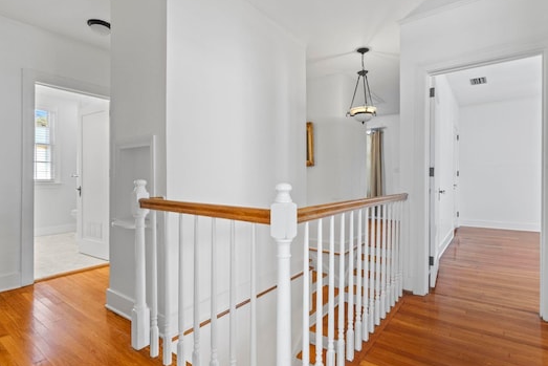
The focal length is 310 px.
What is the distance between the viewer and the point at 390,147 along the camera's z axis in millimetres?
7546

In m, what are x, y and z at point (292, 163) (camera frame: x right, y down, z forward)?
(0.21, -0.22, 3.33)

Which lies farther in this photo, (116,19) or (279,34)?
(279,34)

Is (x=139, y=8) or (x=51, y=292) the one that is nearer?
(x=139, y=8)

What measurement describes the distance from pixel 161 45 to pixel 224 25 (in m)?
0.62

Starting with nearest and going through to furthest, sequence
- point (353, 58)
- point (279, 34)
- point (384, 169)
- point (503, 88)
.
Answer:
point (279, 34), point (353, 58), point (503, 88), point (384, 169)

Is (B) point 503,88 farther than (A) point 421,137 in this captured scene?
Yes

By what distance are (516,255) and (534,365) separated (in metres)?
2.86

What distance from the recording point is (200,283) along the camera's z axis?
2.30m

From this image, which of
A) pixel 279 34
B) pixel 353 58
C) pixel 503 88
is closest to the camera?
pixel 279 34

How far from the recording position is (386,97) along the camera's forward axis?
602 centimetres

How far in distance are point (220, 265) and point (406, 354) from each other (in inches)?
55.6

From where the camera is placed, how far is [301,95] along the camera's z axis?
348 centimetres

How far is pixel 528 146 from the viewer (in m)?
5.57

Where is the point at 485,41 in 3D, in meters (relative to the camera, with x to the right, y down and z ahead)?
(1.77, -1.18, 2.46)

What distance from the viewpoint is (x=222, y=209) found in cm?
137

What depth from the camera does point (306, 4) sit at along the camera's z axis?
279 cm

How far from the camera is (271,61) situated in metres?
3.01

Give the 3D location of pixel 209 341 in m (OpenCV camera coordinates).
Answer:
(-0.49, 1.19, 2.36)

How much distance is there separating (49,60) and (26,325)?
2.50 meters

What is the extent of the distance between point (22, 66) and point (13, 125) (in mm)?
579

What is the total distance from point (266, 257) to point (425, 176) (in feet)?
5.50

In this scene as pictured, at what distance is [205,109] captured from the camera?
7.55 ft
